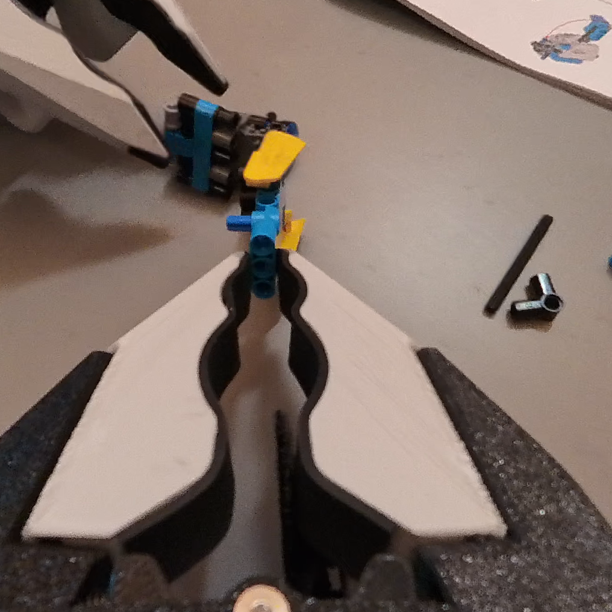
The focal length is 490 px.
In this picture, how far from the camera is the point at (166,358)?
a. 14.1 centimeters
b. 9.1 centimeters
b
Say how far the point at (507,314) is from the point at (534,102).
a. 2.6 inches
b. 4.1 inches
b
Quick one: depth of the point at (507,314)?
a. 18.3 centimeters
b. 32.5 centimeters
a
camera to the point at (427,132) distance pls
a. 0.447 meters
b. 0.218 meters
b
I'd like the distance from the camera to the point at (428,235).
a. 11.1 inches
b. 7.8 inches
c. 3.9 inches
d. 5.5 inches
b
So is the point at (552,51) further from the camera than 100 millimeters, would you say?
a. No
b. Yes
b
